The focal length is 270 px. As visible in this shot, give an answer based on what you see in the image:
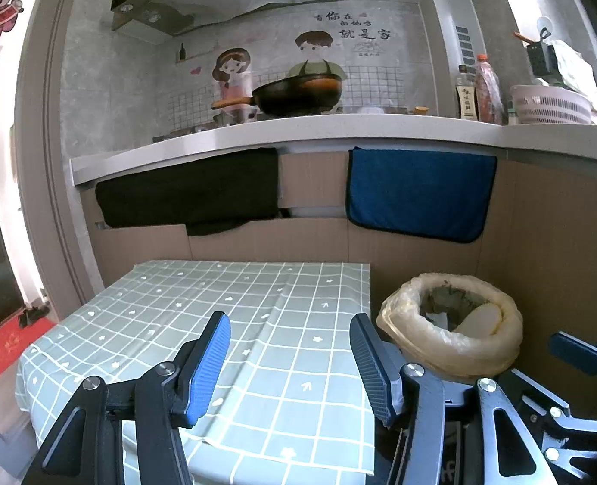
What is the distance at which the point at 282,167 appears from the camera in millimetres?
602

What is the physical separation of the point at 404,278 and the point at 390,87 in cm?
83.5

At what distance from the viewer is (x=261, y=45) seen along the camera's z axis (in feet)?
3.180

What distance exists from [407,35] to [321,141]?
0.870 meters

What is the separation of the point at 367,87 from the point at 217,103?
0.629 m

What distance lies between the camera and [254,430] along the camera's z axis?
0.742ft

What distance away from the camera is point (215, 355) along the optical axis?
9.2 centimetres

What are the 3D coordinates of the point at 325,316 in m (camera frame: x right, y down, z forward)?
(0.046, 0.126, 0.437)

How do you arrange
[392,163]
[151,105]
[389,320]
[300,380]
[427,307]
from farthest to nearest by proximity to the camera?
[151,105]
[392,163]
[427,307]
[389,320]
[300,380]

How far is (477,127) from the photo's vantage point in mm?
462

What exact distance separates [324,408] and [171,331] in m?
0.288

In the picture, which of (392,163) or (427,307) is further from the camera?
(392,163)

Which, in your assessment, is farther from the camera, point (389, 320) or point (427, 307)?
point (427, 307)

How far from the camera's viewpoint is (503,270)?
52.2cm

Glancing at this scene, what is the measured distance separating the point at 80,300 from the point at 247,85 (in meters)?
1.169

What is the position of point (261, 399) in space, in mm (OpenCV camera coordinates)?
(-42, 184, 269)

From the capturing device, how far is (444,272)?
0.613 metres

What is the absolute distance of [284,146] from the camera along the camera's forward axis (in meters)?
0.591

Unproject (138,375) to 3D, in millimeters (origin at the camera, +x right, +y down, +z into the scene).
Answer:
(-221, 186, 285)

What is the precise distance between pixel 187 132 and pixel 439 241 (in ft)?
3.897

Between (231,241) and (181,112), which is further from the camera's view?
(181,112)

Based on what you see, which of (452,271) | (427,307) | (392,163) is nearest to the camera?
(427,307)

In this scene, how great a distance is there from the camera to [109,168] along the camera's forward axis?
0.654 m
